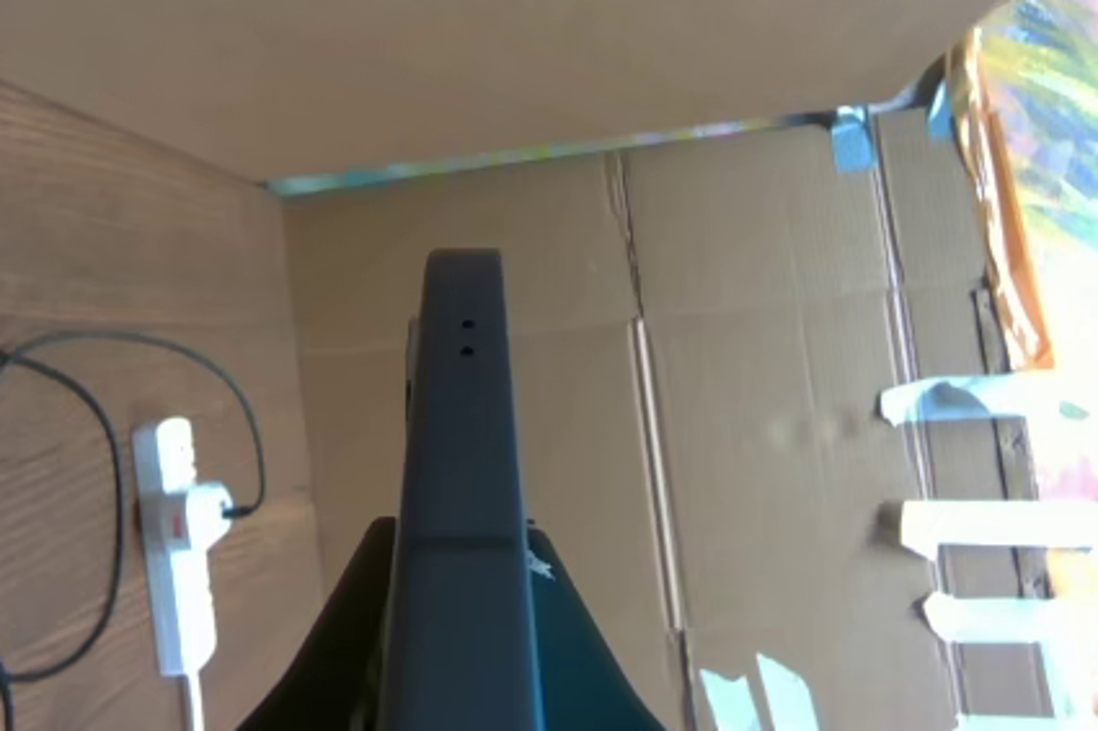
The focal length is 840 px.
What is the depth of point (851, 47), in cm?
74.5
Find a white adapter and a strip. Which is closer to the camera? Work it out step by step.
White adapter: at (179, 502), depth ≈ 67.4 cm
Strip: at (939, 523), depth ≈ 96.0 cm
Comparison: 67.4 < 96.0
Closer: white adapter
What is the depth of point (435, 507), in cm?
8.0
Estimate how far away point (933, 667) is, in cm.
95.0
